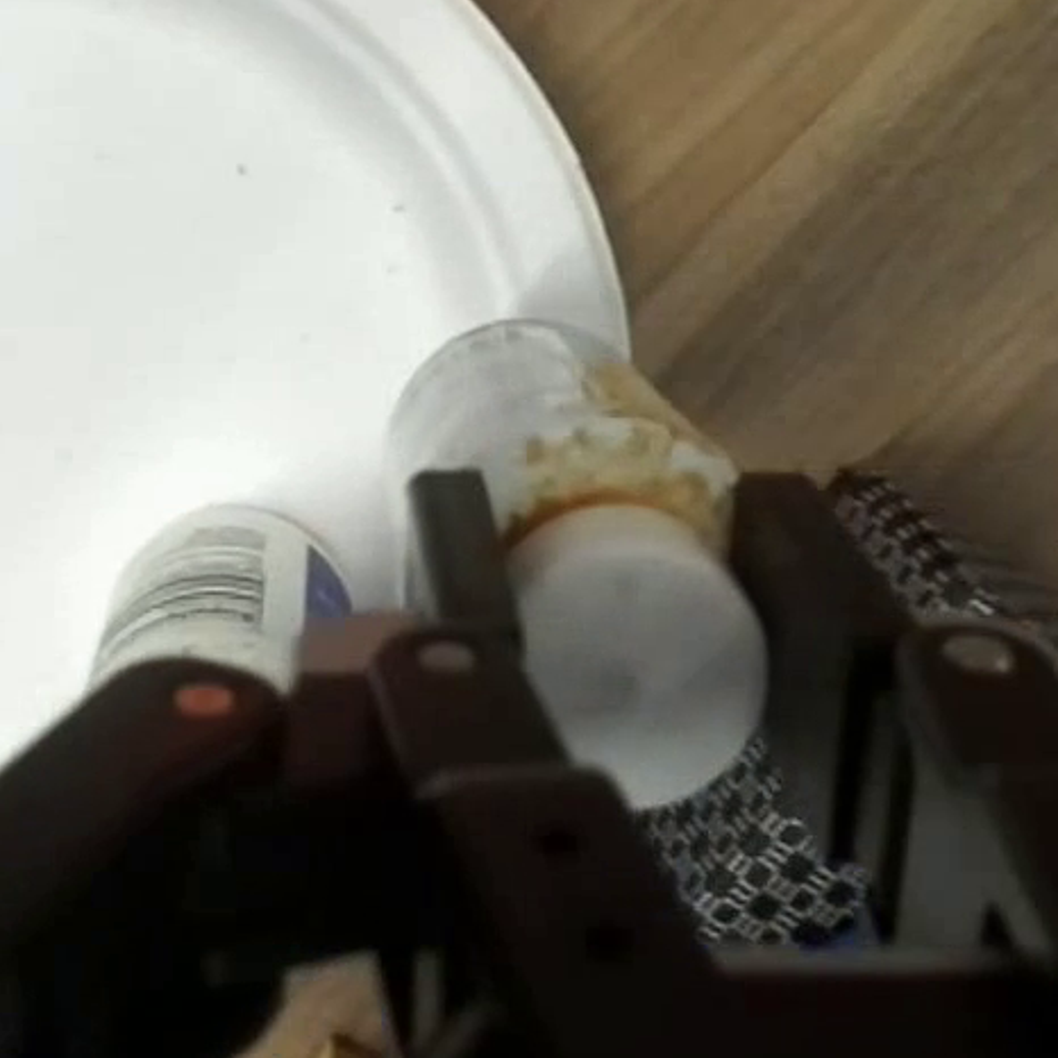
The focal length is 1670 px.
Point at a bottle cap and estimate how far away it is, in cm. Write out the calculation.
Pixel: (636, 614)
Edges: (571, 511), (712, 778)
Size in pixels = √((712 - 571)² + (778 - 511)²) = 302 px
True size ≈ 2.8 cm
Depth = focal length · true size / size in pixels = 1670 · 2.8 / 302 = 15.5 cm
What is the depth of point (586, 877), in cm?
9.4
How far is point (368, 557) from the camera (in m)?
0.32
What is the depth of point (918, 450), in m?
0.31
